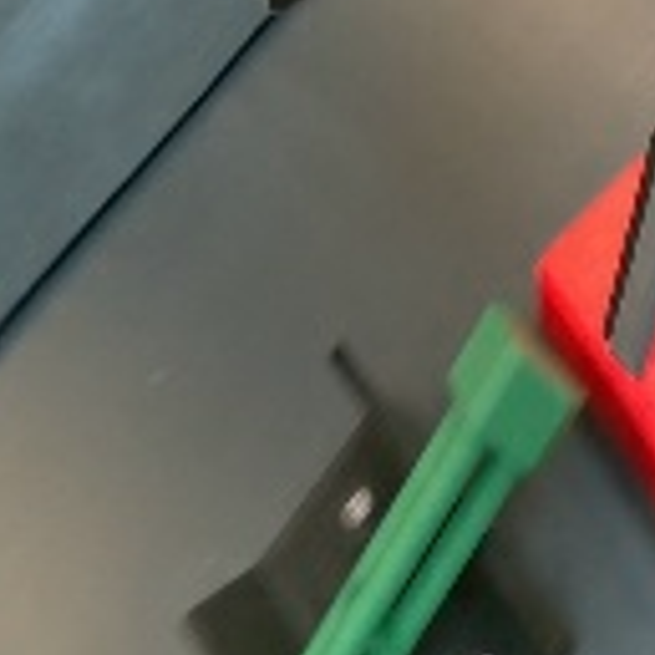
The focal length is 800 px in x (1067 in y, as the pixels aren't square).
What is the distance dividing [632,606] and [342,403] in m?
0.14

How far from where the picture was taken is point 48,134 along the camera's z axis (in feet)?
1.39

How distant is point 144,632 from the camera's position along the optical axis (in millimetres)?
378

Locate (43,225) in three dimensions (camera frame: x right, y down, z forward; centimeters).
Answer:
(-14.7, -4.0, 43.0)

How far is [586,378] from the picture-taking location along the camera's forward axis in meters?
0.34

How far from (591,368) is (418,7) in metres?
0.19

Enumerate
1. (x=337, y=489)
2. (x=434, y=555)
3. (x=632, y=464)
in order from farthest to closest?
(x=337, y=489)
(x=632, y=464)
(x=434, y=555)

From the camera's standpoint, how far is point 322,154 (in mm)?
416

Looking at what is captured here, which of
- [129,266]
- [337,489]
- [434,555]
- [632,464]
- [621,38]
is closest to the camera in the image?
[434,555]

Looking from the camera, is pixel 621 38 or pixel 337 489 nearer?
pixel 337 489

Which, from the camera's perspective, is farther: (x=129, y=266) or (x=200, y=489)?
(x=129, y=266)

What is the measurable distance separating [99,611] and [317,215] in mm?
175

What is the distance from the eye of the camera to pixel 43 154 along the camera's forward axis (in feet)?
1.39

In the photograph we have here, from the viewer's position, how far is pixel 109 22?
0.42m

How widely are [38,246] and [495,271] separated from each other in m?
0.24

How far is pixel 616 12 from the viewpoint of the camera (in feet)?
1.28

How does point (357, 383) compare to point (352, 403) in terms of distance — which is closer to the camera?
point (357, 383)

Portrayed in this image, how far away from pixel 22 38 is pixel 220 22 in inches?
3.88

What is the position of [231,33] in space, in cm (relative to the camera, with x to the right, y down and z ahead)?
(-5.2, -12.1, 43.6)

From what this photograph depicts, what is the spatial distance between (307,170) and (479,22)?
0.358ft

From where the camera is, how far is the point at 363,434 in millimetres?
364

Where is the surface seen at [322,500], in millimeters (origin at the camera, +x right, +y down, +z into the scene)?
(-1, 58, 363)

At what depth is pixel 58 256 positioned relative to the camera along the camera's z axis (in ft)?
1.44
